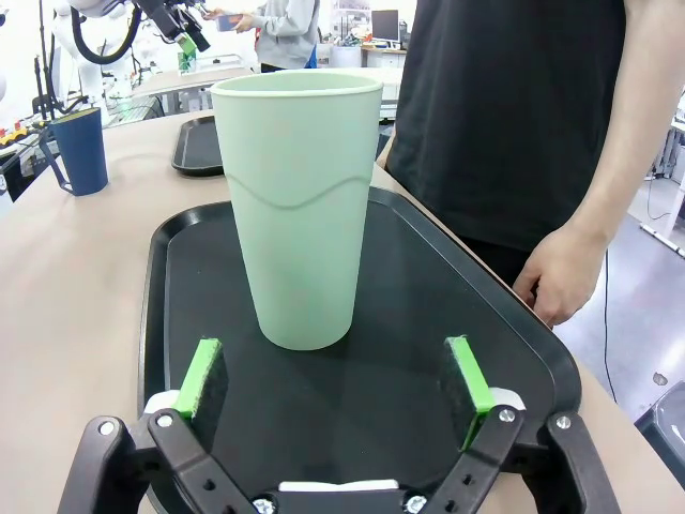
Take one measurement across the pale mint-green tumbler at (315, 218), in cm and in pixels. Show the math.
Real size ≈ 17.5 cm
Edge pixels: (293, 71), (335, 341)
Apparent size = √((335 − 293)² + (341 − 71)²) = 273 px
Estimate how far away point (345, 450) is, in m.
0.193
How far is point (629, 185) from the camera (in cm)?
27.0
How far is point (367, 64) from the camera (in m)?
3.943
